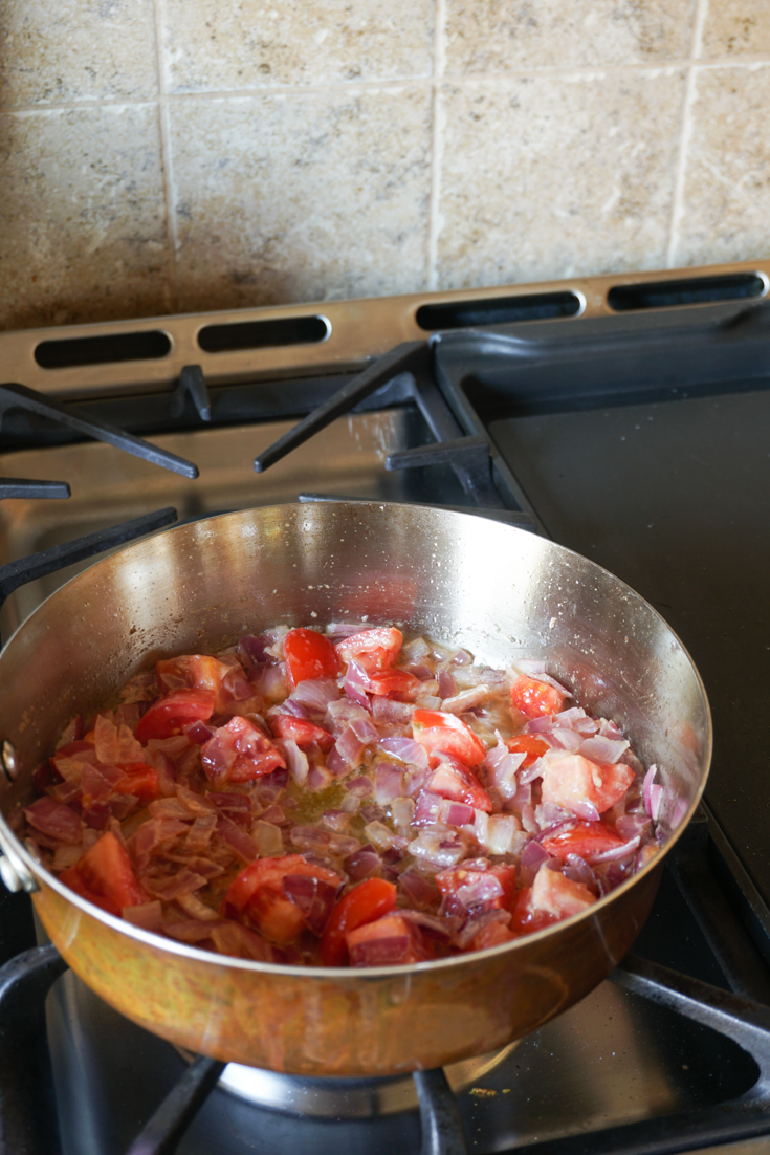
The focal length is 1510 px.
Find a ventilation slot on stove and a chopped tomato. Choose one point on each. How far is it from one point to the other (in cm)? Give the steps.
Ventilation slot on stove: pixel (498, 310), depth ≈ 86.9 cm
Chopped tomato: pixel (270, 896), depth ≈ 52.5 cm
Offset in the image plane ≈ 28.4 cm
Depth offset = 86.9 − 52.5 = 34.4 cm
Straight-line distance = √(offset in the image plane² + depth offset²) = √(28.4² + 34.4²) = 44.6 cm
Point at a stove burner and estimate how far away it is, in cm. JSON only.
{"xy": [346, 1089], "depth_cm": 51.1}
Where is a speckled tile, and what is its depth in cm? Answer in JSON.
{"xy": [301, 196], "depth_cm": 81.0}
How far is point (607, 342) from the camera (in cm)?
83.1
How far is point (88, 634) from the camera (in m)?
0.62
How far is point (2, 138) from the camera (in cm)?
74.9
